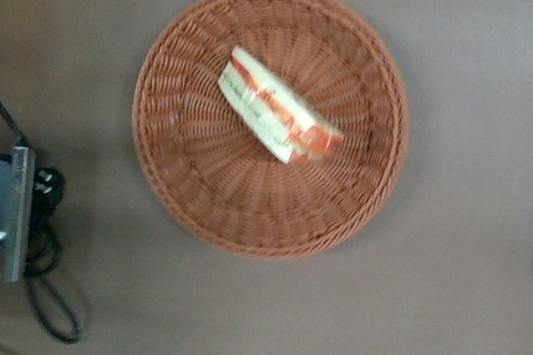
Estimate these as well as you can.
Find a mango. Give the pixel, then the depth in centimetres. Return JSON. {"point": null, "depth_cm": null}
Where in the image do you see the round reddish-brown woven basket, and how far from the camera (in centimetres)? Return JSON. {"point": [186, 166], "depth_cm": 55.8}
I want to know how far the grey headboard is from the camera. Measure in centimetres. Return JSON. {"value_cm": null}
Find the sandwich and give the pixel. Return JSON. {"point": [277, 108]}
